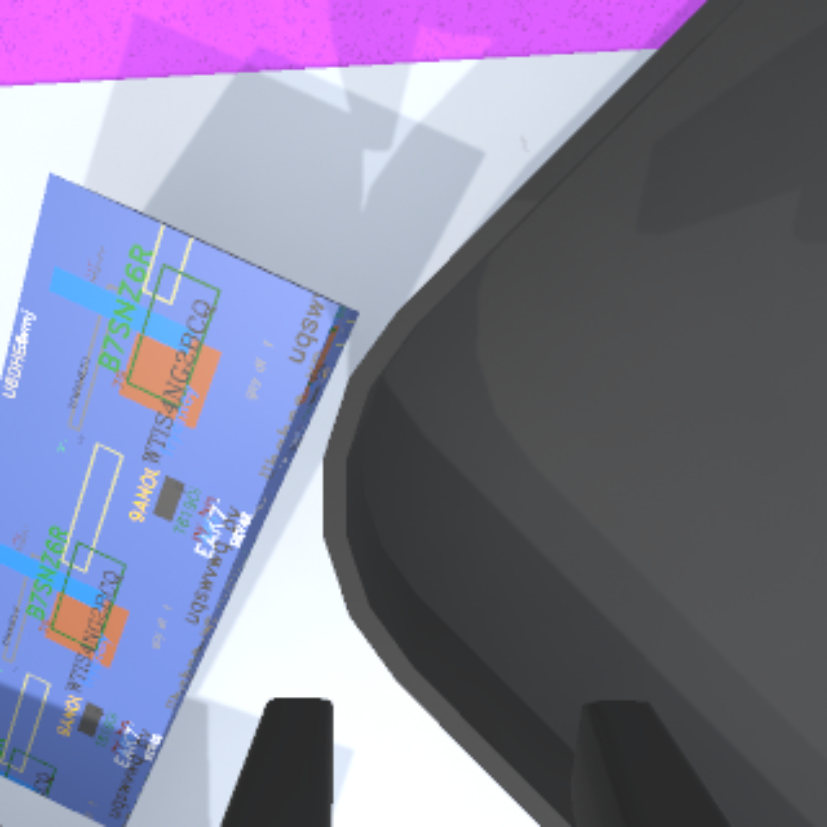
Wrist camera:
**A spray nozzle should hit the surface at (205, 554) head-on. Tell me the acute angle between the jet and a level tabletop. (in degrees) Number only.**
68

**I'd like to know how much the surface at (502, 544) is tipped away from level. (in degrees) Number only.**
0

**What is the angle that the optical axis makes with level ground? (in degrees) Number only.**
85

